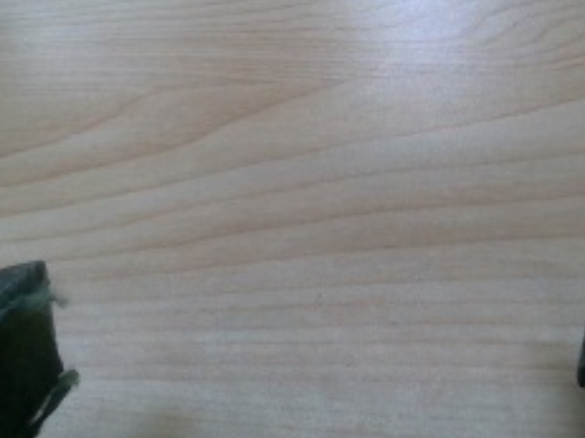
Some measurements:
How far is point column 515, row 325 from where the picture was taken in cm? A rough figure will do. 11 centimetres
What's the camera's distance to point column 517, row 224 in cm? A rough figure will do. 12 centimetres
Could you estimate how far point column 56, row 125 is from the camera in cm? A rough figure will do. 16 centimetres
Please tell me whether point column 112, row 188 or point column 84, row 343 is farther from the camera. point column 112, row 188
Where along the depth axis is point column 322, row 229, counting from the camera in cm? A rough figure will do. 13 centimetres
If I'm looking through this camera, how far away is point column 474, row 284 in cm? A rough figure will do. 11 centimetres
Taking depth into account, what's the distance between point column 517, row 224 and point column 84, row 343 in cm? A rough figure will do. 10 centimetres
